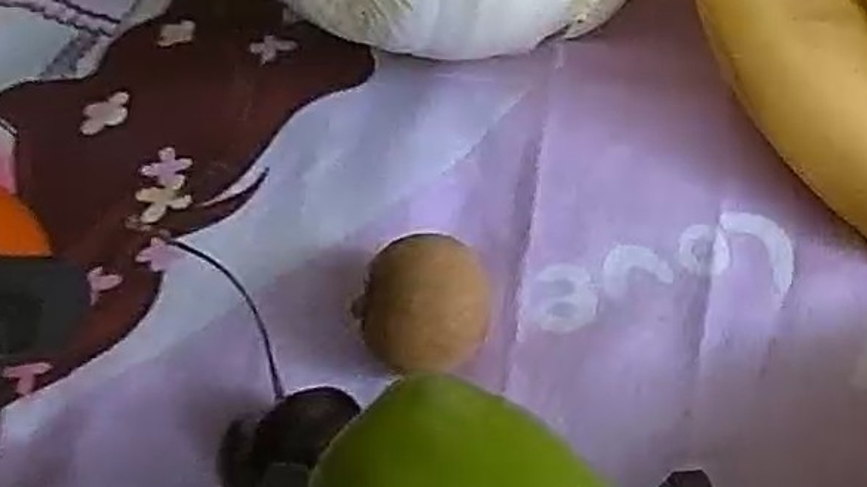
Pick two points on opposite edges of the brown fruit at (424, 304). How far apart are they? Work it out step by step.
Real span ≈ 2.6 cm
Opposite edges: (356, 304), (494, 304)
Span in the image = 494 - 356 = 138 px
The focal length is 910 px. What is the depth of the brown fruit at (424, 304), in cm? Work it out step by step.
Distance = focal length × real span / span in the image = 910 × 2.6 / 138 = 17.1 cm
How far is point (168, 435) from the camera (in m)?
0.17
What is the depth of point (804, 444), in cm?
16.6
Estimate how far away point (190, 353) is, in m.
0.18
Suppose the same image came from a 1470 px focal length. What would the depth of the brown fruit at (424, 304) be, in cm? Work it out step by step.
Distance = focal length × real span / span in the image = 1470 × 2.6 / 138 = 27.7 cm
